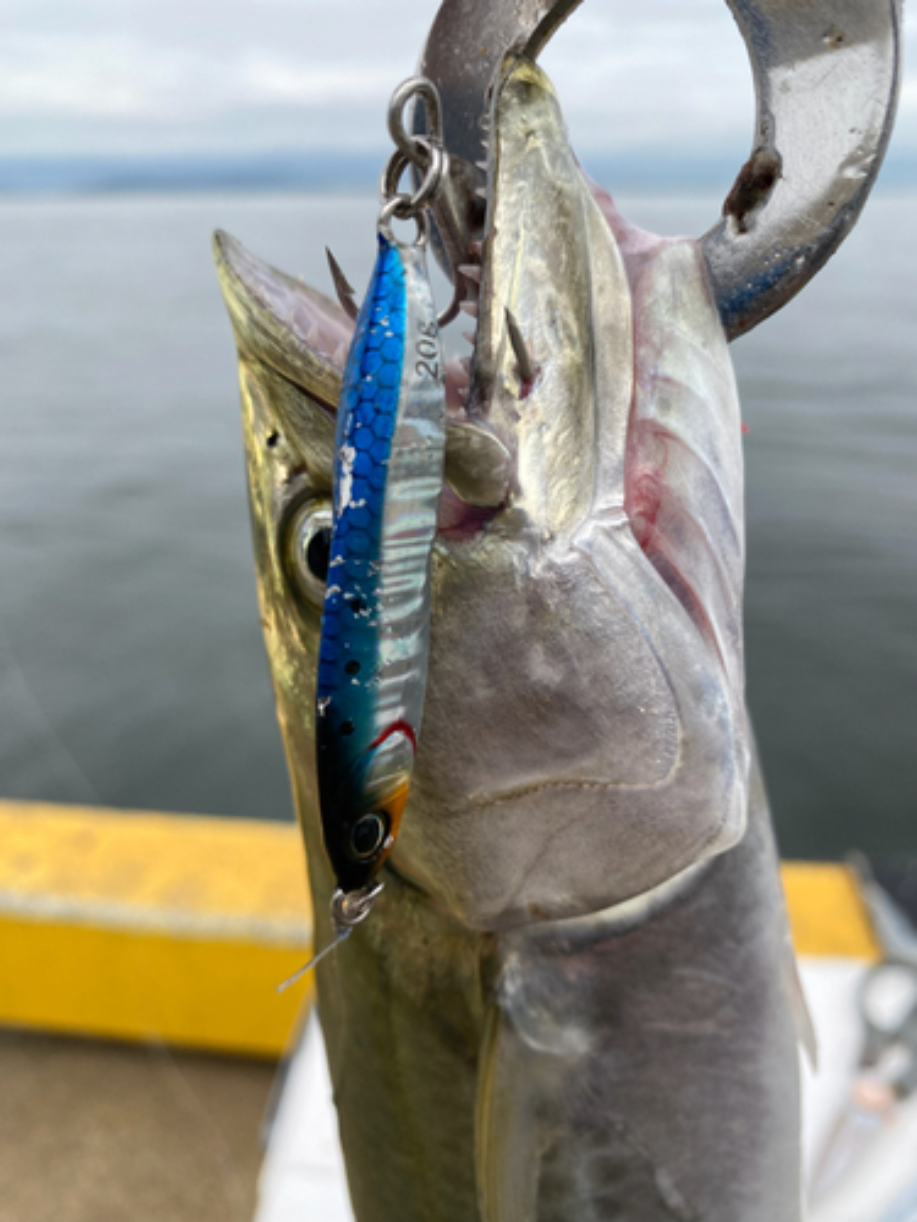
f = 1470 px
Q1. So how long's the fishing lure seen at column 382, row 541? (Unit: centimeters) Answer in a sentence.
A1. Physically, the fishing lure seen at column 382, row 541 is about 6.6 centimetres in length.

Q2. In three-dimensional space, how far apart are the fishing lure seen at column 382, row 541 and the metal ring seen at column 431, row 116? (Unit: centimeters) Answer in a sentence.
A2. The fishing lure seen at column 382, row 541 and the metal ring seen at column 431, row 116 sit about 3.8 centimetres from each other.

